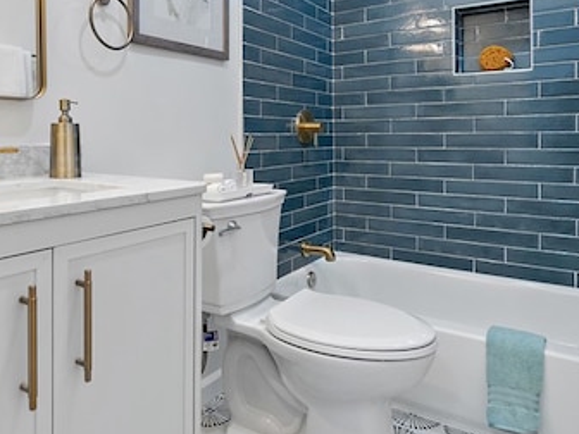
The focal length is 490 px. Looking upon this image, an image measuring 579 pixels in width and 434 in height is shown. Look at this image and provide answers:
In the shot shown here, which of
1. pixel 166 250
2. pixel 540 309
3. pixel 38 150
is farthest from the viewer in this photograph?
pixel 540 309

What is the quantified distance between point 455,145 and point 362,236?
2.42 ft

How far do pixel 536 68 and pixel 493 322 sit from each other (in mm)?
1247

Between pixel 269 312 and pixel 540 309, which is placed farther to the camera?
pixel 540 309

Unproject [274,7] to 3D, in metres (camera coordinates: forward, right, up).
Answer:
(2.33, -0.08, 1.05)

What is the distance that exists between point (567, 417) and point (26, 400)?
5.60ft

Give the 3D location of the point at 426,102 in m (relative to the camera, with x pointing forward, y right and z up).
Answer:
(2.64, 0.73, 0.63)

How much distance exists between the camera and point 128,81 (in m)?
1.62

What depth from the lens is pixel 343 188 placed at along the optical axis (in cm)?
296

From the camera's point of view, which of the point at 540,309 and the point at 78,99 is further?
the point at 540,309

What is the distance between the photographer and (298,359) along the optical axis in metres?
1.55

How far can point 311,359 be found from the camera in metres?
1.52

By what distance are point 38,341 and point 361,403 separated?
103 centimetres

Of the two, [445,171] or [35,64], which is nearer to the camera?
[35,64]

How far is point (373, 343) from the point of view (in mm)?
1483

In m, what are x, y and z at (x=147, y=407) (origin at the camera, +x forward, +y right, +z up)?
(1.12, -0.32, -0.41)

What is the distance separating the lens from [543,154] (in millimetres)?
2420

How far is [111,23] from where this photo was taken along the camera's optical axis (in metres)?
1.52

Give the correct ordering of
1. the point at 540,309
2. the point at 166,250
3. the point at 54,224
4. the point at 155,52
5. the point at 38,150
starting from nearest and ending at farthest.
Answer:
the point at 54,224
the point at 166,250
the point at 38,150
the point at 155,52
the point at 540,309

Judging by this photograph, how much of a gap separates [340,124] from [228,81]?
3.33 feet

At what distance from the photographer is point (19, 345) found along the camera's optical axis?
2.75ft

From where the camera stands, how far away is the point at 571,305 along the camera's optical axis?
2.37 m

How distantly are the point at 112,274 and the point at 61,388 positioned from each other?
22 cm
